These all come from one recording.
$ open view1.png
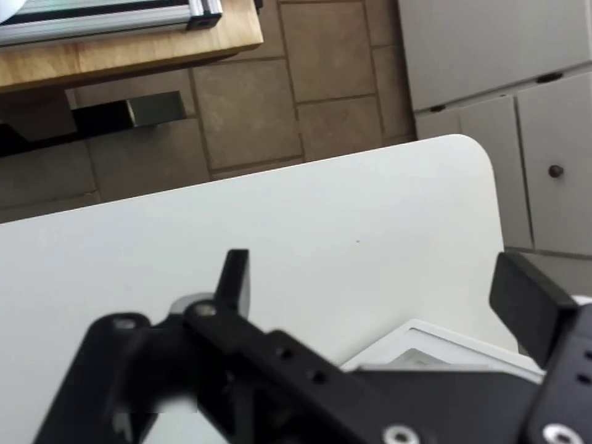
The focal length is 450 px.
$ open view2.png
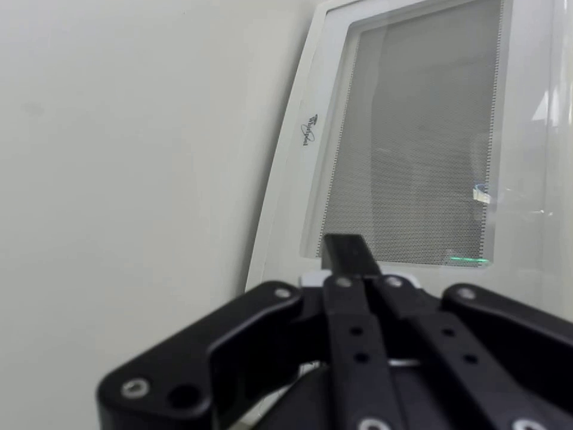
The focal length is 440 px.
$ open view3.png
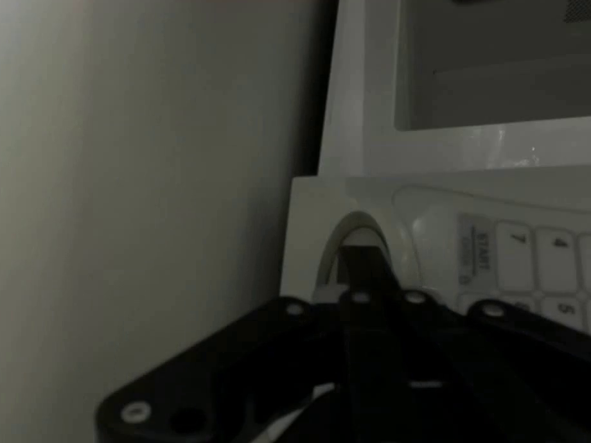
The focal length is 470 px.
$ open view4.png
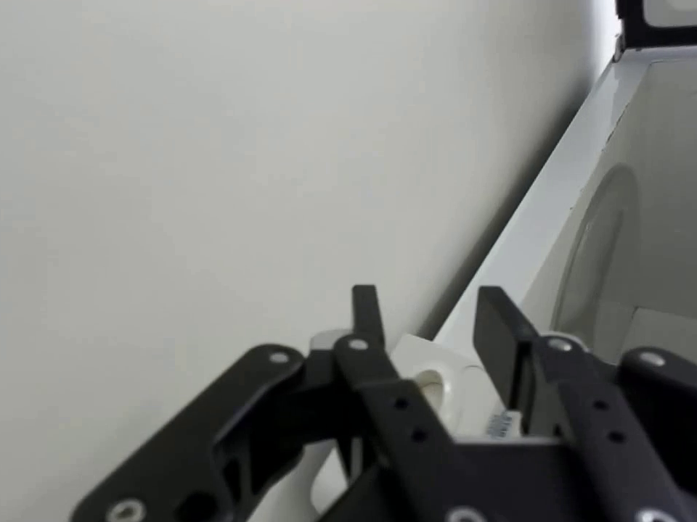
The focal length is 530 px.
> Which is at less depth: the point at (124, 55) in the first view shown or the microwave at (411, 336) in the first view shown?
point at (124, 55) in the first view shown
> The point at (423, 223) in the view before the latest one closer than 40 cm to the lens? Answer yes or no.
yes
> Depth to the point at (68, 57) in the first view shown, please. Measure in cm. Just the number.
49.7
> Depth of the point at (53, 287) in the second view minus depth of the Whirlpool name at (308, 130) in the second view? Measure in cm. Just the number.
-19.8
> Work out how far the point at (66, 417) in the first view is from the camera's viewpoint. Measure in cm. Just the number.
8.0
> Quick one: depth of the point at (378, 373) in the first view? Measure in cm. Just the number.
10.0
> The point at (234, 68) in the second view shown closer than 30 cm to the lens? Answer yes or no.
no
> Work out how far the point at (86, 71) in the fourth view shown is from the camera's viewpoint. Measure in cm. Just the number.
14.3
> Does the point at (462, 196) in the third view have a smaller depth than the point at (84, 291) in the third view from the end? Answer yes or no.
yes
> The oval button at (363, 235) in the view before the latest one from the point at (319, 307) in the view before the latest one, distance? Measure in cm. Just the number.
5.6
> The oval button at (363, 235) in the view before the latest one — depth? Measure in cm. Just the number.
17.8
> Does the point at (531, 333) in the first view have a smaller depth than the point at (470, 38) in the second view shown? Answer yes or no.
yes
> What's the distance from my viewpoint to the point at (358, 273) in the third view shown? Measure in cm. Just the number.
14.4
